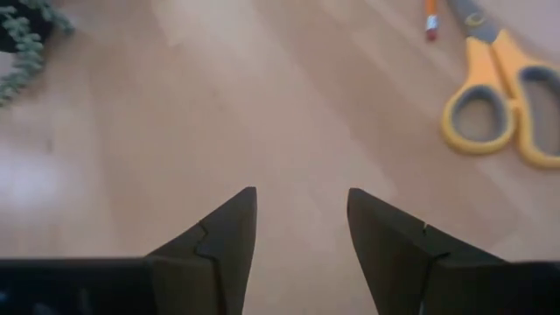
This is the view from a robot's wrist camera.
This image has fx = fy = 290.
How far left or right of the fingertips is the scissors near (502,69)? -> 134 millimeters to the right.
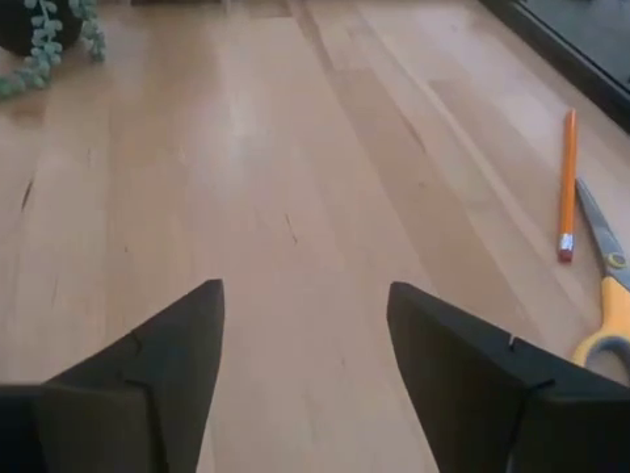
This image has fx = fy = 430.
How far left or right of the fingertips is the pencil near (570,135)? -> 237 millimeters to the right.
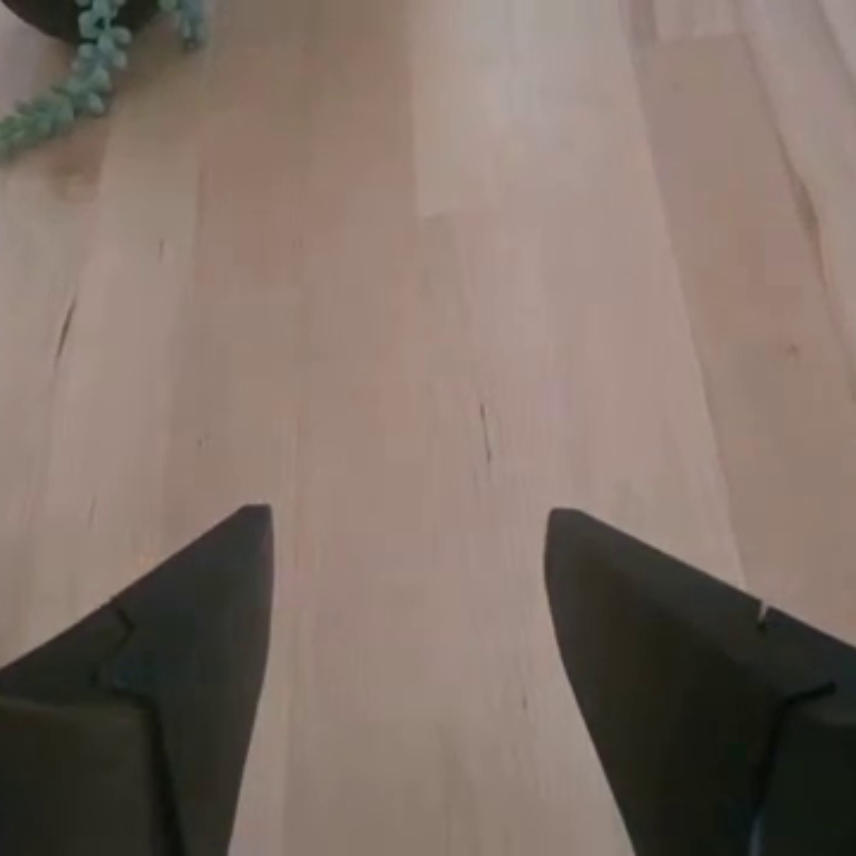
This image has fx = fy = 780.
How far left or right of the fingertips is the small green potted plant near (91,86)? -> 131 millimeters to the left.
